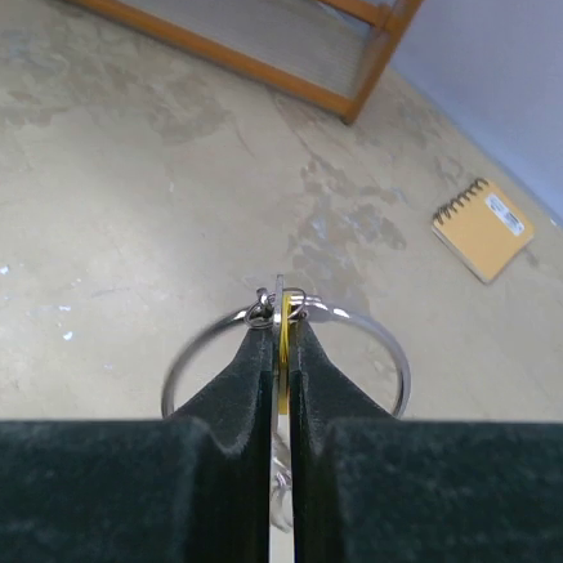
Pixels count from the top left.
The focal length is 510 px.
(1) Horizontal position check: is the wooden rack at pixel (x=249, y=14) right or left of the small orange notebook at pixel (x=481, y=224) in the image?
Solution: Left.
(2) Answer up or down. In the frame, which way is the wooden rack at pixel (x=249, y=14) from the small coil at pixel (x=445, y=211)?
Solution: Up.
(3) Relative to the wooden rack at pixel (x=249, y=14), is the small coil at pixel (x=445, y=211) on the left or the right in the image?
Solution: Right.
